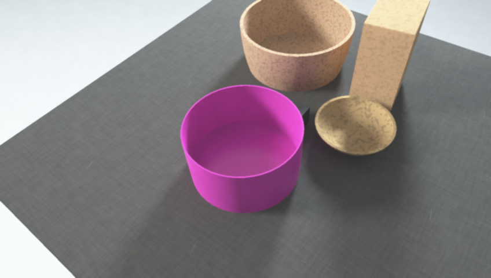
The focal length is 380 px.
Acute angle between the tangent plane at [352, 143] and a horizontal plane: 0 degrees
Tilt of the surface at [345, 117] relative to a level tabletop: 37 degrees
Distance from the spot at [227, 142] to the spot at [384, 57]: 192 mm
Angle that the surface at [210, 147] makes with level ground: 0 degrees
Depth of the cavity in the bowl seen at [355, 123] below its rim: 21 mm
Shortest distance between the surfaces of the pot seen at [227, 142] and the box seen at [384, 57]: 94 mm
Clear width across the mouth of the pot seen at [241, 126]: 118 mm
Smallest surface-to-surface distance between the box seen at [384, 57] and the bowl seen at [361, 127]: 6 mm
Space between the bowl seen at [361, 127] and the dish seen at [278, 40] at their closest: 40 mm
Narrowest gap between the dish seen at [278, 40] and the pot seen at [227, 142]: 59 mm
